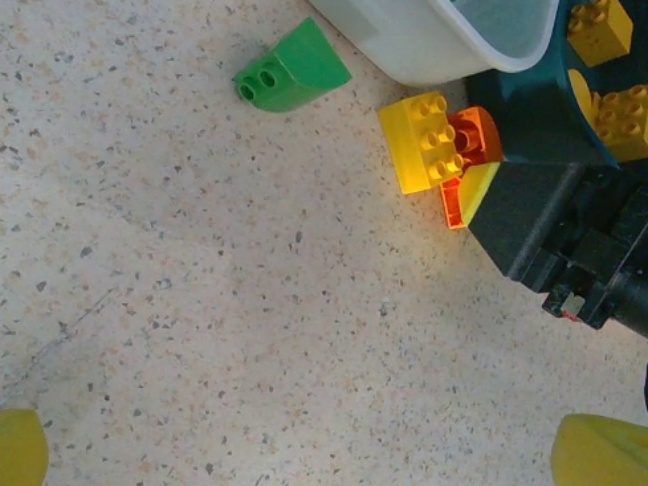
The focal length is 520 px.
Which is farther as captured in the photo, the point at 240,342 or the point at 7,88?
the point at 240,342

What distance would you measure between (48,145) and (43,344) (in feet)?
0.23

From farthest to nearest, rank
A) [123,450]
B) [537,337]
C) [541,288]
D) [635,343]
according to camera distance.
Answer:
[635,343], [537,337], [541,288], [123,450]

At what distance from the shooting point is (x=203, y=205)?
0.21 meters

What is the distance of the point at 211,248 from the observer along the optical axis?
0.21 metres

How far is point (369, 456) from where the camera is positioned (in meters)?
0.25

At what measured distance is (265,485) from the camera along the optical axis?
0.21m

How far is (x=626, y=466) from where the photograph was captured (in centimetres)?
7.6

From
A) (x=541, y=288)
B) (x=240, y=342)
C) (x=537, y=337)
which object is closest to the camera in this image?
(x=240, y=342)

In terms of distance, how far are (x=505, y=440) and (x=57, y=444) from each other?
0.26 m

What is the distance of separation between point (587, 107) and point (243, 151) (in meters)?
0.26

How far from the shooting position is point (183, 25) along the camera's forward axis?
0.692ft

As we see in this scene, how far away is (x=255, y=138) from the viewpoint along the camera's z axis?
0.750 feet

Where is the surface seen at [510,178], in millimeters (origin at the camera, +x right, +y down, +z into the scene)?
(88, -31, 251)

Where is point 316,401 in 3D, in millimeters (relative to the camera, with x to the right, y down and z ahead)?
(-4, 73, 235)

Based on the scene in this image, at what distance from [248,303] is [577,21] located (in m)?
0.37

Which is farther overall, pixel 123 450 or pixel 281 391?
pixel 281 391

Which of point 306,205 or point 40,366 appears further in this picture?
point 306,205

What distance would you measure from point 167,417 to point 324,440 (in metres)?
0.08

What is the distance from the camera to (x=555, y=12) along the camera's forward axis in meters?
0.28

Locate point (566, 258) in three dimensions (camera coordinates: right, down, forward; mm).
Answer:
(107, 7, 235)

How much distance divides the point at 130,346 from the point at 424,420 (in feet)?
0.55

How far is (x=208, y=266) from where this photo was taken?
0.21m
